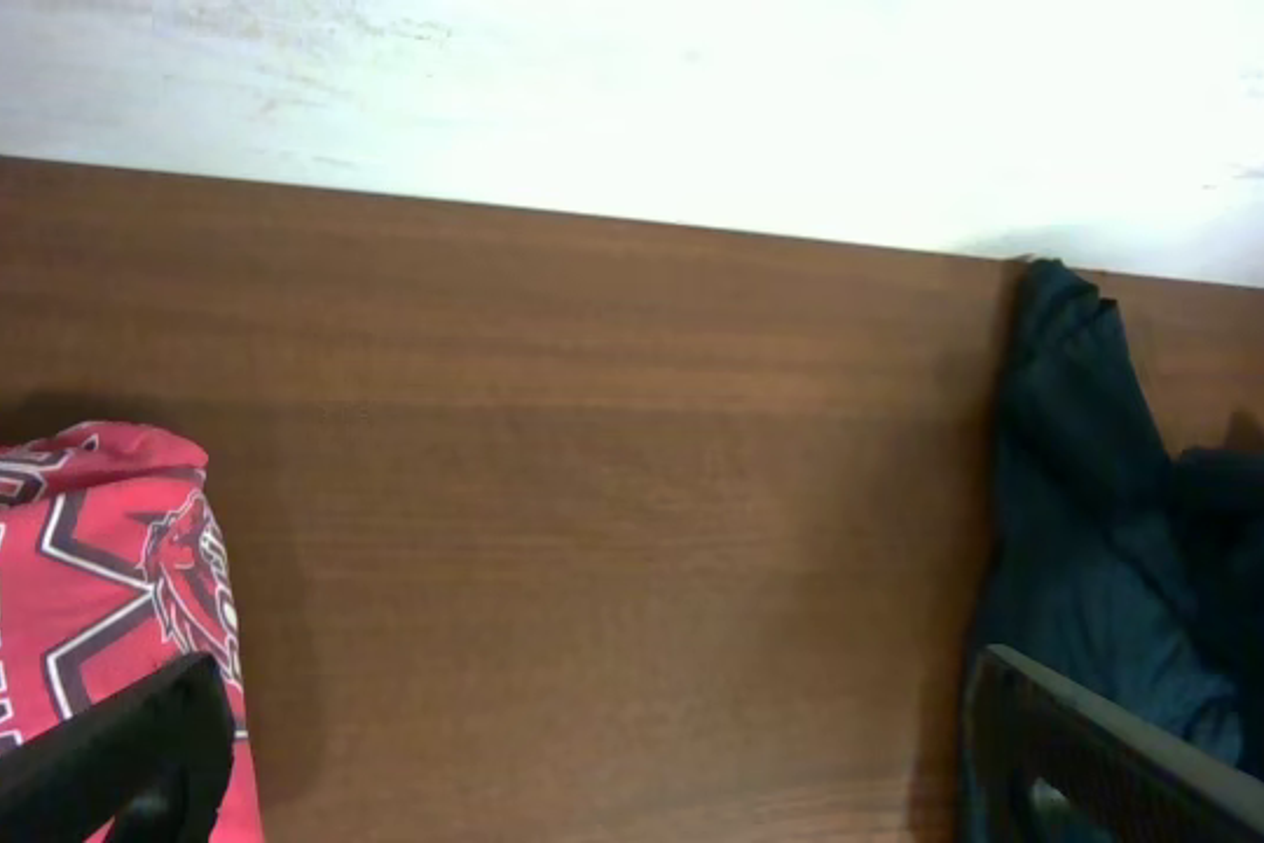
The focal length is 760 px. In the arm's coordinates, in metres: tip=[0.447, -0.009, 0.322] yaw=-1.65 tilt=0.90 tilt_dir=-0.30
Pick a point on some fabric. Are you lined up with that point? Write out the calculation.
Fabric: pixel (43, 553)
Where the gripper would land if lowered vertically: (427, 736)
Gap right in the picture ≈ -0.165 m
Gap up in the picture ≈ 0.064 m
Picture right, in the arm's axes = (cos(yaw), sin(yaw)) = (cos(-1.65), sin(-1.65)) = (-0.079, -0.997)
Picture up, in the arm's axes = (-sin(yaw), cos(yaw)) = (0.997, -0.079)
Move = gap right * picture right + gap up * picture up = -0.165 * (-0.079, -0.997) + 0.064 * (0.997, -0.079) = (0.077, 0.159) m
New position = tip + move = (0.447, -0.009) + (0.077, 0.159) = (0.524, 0.150) m
Distance to move = sqrt(0.077^2 + 0.159^2) = 0.177 m
Lined up (within 0.02 m)? 0.177 >= 0.02, so no
